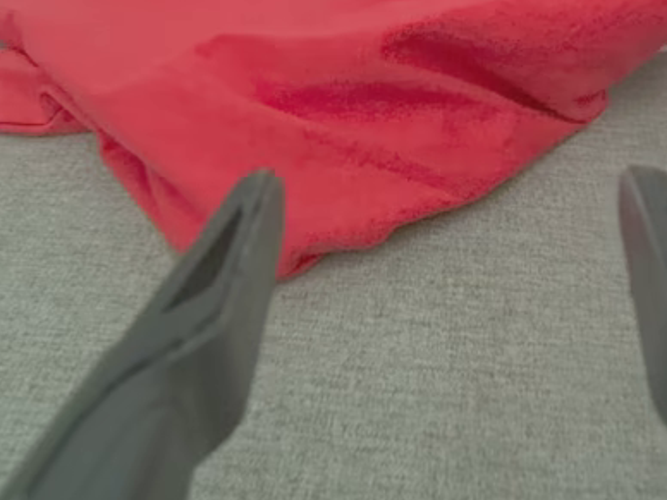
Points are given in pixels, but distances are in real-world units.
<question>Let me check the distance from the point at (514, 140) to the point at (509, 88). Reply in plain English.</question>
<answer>That's roughly 0.7 inches.</answer>
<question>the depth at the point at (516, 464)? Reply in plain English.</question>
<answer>7.9 inches.</answer>
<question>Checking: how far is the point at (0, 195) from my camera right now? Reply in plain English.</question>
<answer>Roughly 10.9 inches from the viewpoint.</answer>
